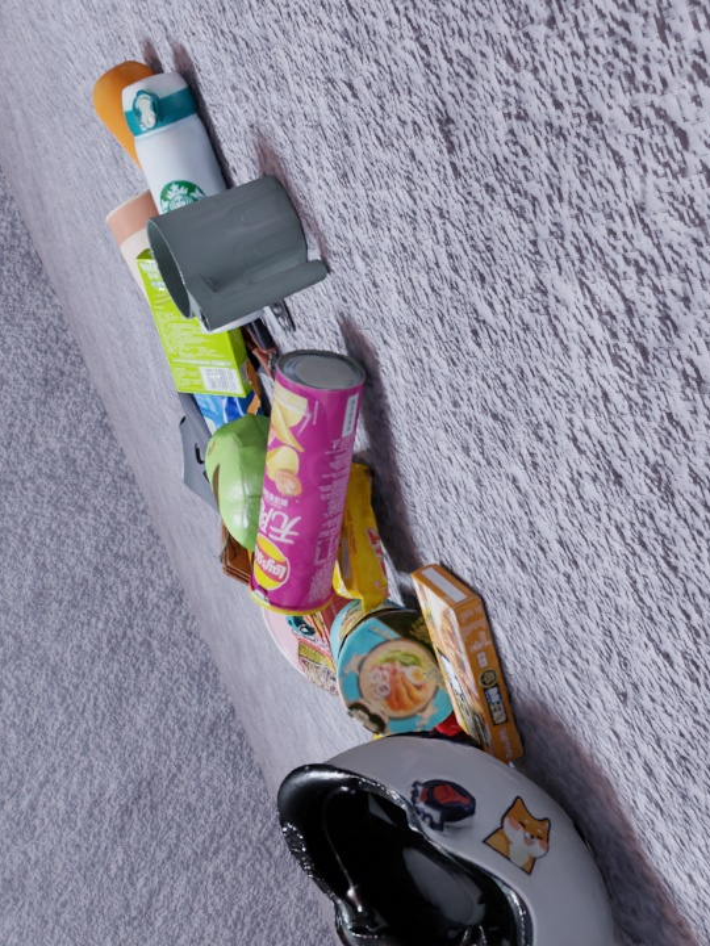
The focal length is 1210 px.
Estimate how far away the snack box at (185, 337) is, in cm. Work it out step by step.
Edge pixels: (149, 249), (198, 394)
Real span across the line of sight ≈ 15.1 cm
Span in the image = sqrt((198 - 149)^2 + (394 - 249)^2) = 153 px
Distance from the camera = focal length * real span / span in the image = 1210 * 15.1 / 153 = 119.4 cm
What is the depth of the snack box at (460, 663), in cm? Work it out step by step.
Edge pixels: (438, 563), (505, 761)
Real span across the line of sight ≈ 16.5 cm
Span in the image = sqrt((505 - 438)^2 + (761 - 563)^2) = 209 px
Distance from the camera = focal length * real span / span in the image = 1210 * 16.5 / 209 = 95.5 cm
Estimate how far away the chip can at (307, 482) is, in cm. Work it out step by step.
Edge pixels: (324, 351), (287, 614)
Real span across the line of sight ≈ 21.2 cm
Span in the image = sqrt((324 - 287)^2 + (614 - 351)^2) = 266 px
Distance from the camera = focal length * real span / span in the image = 1210 * 21.2 / 266 = 96.4 cm
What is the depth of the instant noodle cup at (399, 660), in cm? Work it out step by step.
Edge pixels: (386, 602), (386, 735)
Real span across the line of sight ≈ 11.6 cm
Span in the image = 735 - 602 = 133 px
Distance from the camera = focal length * real span / span in the image = 1210 * 11.6 / 133 = 105.5 cm
